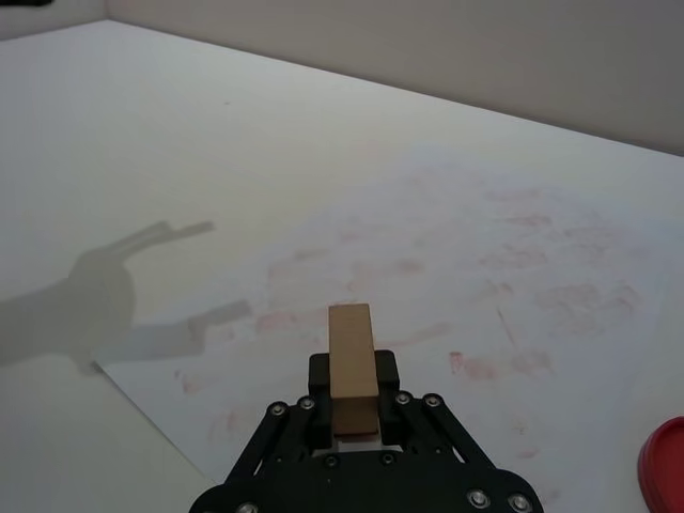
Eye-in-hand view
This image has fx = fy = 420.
Checking: how far is the spot at 351,358 from my camera right now (cm)?
Looks like 16.7 cm.
How far does the spot at 351,358 sit from the point at 234,364 (cm)?
6.9 cm
So how far away from us is the point at 173,104 in this picture (cm)?
That's 44.0 cm.
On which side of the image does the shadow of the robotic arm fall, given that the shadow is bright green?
The shadow is grey rather than bright green, and it falls on the left side of the image.
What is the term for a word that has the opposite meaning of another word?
An antonym
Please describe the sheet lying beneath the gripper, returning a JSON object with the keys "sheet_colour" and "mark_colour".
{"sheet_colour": "white", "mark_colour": "red"}
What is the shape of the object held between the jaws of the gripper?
A rectangular block
